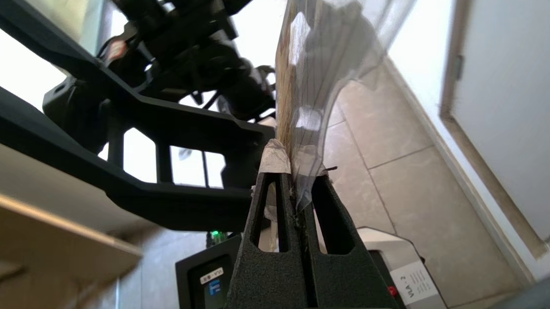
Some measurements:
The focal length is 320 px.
Prompt: What's the camera depth reading for point <474, 112>?
a) 2232 mm
b) 1055 mm
c) 725 mm
d) 1534 mm
Response: b

Prompt: For my depth test, please say which of point <509, 102> and point <15, 284> is the farther object.
a) point <15, 284>
b) point <509, 102>
Response: a

Prompt: What distance is point <446, 263> from the camera at?
a) 2424 mm
b) 1195 mm
Response: b

